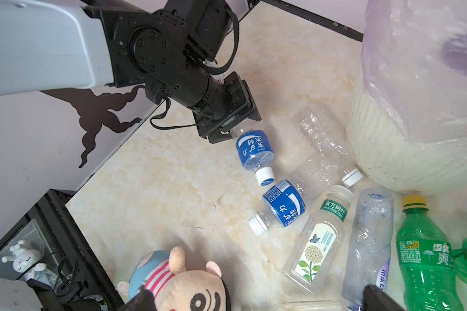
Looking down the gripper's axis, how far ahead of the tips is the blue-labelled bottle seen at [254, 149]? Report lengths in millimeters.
Something like 289 millimeters.
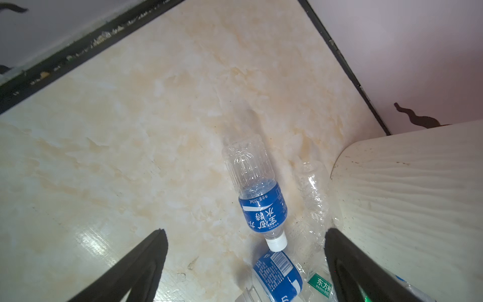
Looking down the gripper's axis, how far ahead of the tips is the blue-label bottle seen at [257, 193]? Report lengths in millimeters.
Something like 113 millimeters.
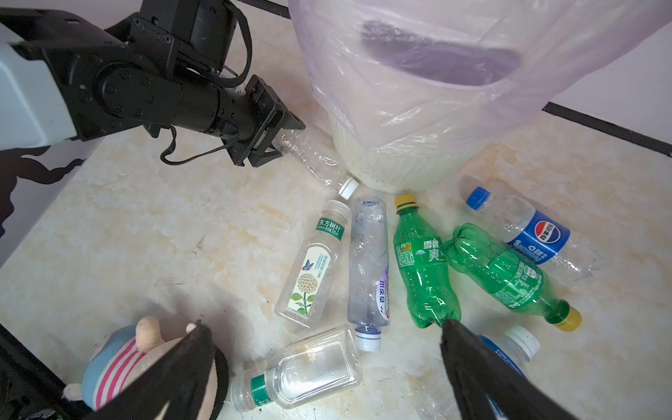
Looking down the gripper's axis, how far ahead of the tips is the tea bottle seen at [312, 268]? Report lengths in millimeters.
Something like 170 millimeters.
